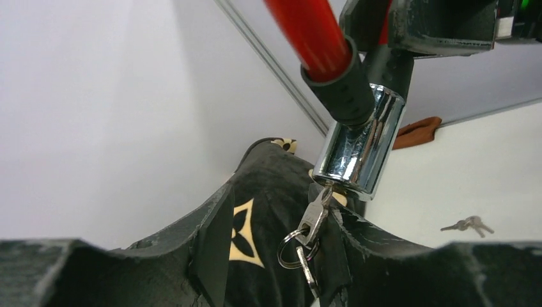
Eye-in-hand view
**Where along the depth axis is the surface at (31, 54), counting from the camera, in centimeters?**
56.0 cm

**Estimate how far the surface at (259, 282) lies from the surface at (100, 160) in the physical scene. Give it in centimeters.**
42.7 cm

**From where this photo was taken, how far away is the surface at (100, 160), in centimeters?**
59.7 cm

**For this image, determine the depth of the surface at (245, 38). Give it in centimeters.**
89.8 cm

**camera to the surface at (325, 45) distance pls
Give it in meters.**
0.066 m

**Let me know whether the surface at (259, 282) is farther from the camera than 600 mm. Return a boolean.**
False

